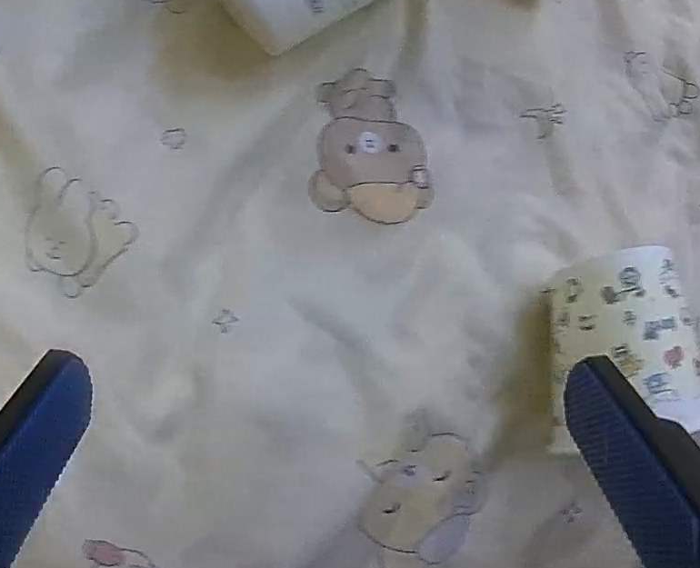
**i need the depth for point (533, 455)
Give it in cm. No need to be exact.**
22 cm from the camera.

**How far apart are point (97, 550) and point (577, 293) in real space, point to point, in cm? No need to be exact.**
Around 19 cm, point to point.

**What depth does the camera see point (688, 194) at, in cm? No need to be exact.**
Depth: 26 cm.

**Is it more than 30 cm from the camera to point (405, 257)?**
No

